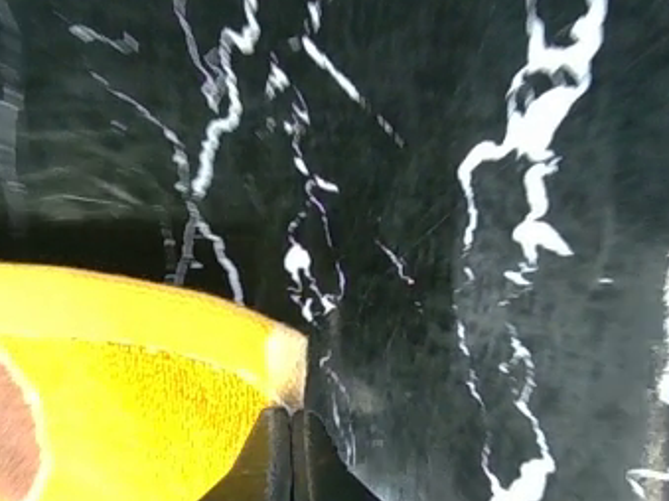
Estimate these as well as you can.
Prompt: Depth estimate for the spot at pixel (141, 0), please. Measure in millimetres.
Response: 179

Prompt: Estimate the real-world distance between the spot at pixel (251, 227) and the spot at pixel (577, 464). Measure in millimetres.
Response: 101

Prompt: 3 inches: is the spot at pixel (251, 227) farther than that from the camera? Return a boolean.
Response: True

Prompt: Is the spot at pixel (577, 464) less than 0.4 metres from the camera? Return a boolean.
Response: True

